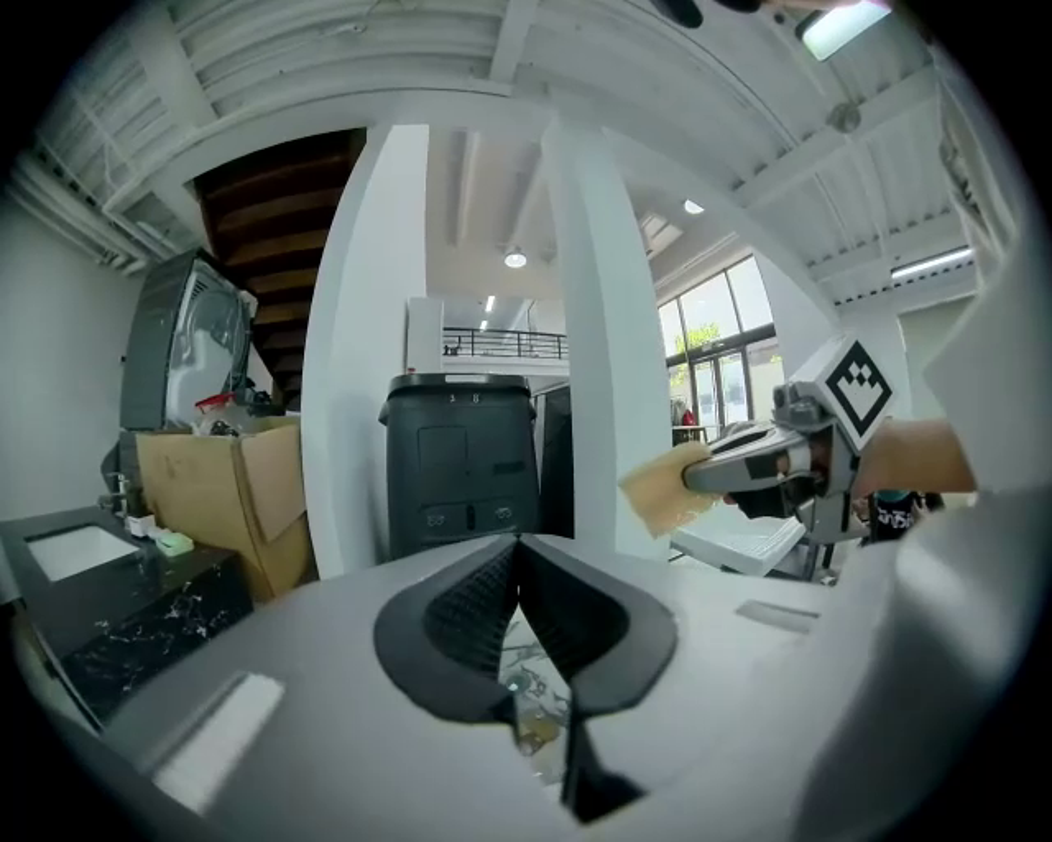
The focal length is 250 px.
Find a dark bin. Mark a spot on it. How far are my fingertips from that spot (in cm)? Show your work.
Where the fingertips would meet: at (537, 531), depth ≈ 11.0 cm
Dark bin: at (462, 462), depth ≈ 80.2 cm
Ahead = object depth - fingertip depth = 80.2 - 11.0 = 69.2 cm
Right of the fingertips ≈ -20.0 cm
Down from the fingertips ≈ 9.8 cm
Straight-line distance = sqrt(ahead^2 + right^2 + down^2) = sqrt(69.2^2 + (-20.0)^2 + 9.8^2) = 72.7 cm
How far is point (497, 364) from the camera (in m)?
6.37
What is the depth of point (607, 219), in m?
0.66
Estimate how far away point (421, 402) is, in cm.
78.0
